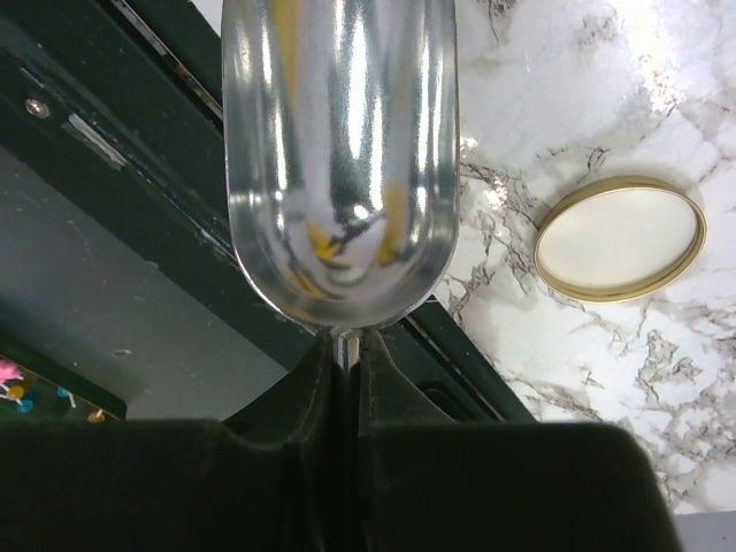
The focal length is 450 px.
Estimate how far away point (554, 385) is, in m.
0.365
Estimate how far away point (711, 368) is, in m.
0.324
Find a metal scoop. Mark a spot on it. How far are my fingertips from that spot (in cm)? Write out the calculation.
Where the fingertips would meet: at (352, 338), depth ~ 14.9 cm
Metal scoop: at (340, 86), depth ~ 10.6 cm
Forward = object depth - fingertip depth = 10.6 - 14.9 = -4.3 cm
Right of the fingertips ~ -0.1 cm
Down from the fingertips ~ -6.5 cm
Distance = sqrt(forward**2 + right**2 + down**2) = sqrt((-4.3)**2 + (-0.1)**2 + (-6.5)**2) = 7.8 cm
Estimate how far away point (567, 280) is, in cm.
28.2
